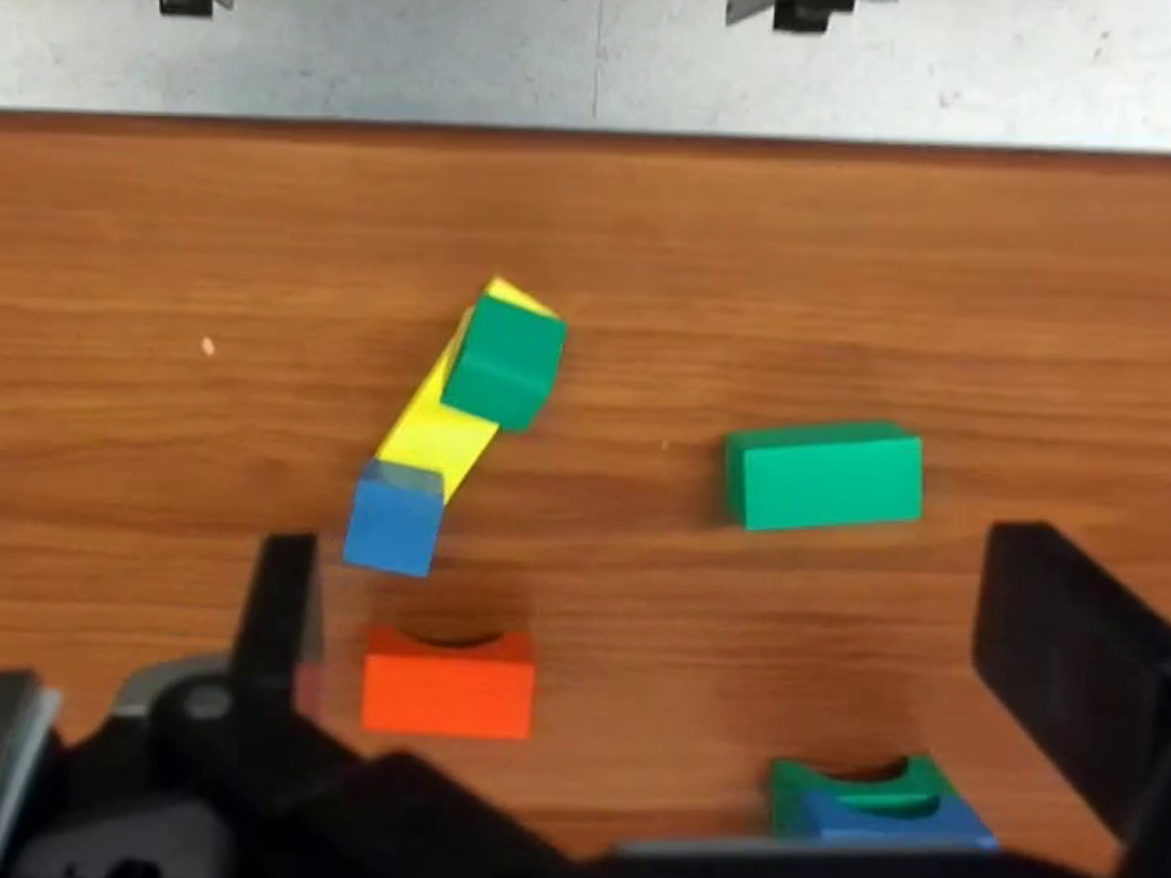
(1) After turning the picture upside down, would the orange block @ column 438, row 691 end up nearer the bottom edge than the plain green block @ column 821, row 475?
Solution: No
(2) Which edge of the image, right or left, should be trimmed inward to remove the plain green block @ column 821, row 475 while keeping the orange block @ column 438, row 691?
Solution: Right
(3) If the plain green block @ column 821, row 475 is the target, which direction of camera turn would correct the aim, right or left?
Solution: Right
